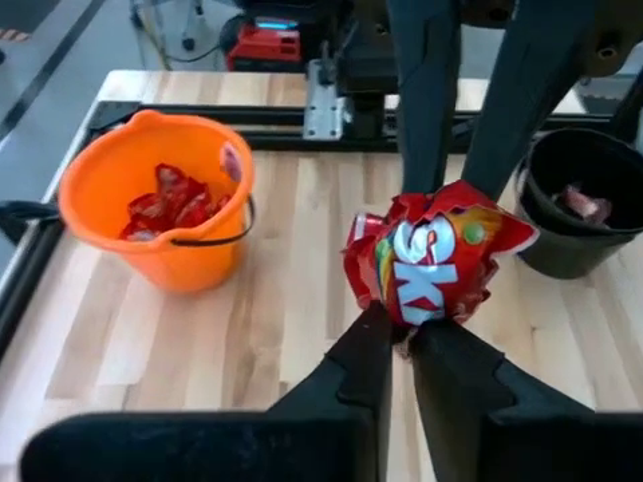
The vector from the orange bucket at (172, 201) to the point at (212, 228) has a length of 144 millimetres.
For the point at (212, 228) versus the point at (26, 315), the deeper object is the point at (26, 315).
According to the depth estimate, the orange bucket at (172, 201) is 497 millimetres from the camera.
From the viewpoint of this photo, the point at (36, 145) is 1949 millimetres away.
